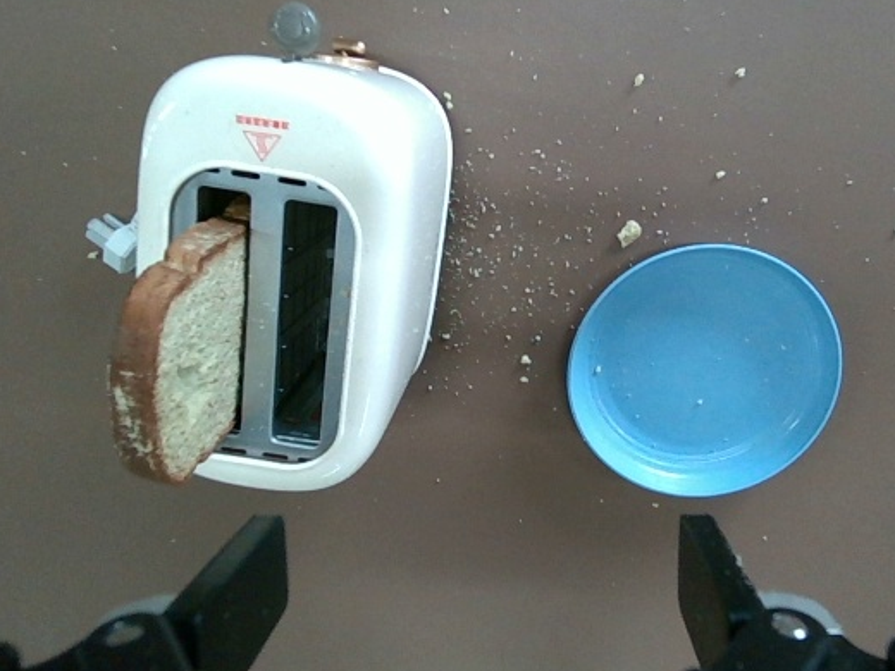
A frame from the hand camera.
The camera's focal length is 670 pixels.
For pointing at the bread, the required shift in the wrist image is up.
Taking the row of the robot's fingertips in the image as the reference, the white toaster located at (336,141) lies above it.
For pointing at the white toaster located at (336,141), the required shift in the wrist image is up.
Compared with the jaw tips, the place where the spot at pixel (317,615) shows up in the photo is lower.
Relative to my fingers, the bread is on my left.
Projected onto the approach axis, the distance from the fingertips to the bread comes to 107 millimetres.
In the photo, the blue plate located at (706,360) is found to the right of the gripper.
